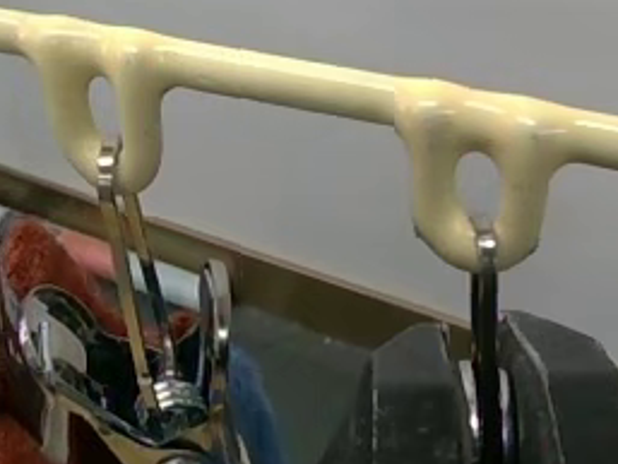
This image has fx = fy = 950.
Question: Tell me if point 414,133 is nearer to the camera than 4 centimeters.
a. Yes b. No
Answer: b

Question: I'm trying to figure out if point 27,22 or point 575,462 is closer to the camera. Which?
a. point 27,22 b. point 575,462
Answer: b

Question: From where the camera is, is point 563,349 the more distant one compared to point 210,66?
a. No b. Yes
Answer: a

Question: What's the camera depth reading for point 455,104?
a. 10.0 centimeters b. 6.3 centimeters
Answer: a

Question: Camera-to-point 446,99 range?
a. 1.5 centimeters b. 2.8 centimeters c. 5.3 centimeters d. 10.1 centimeters
Answer: d

Question: What distance is there between point 27,22 and point 563,349?
a. 2.7 centimeters b. 8.3 centimeters c. 14.5 centimeters d. 4.7 centimeters
Answer: b

Question: Give the 3D distance separating point 414,133 and point 210,66.
a. 1.4 centimeters b. 6.1 centimeters c. 12.6 centimeters d. 3.0 centimeters
Answer: d

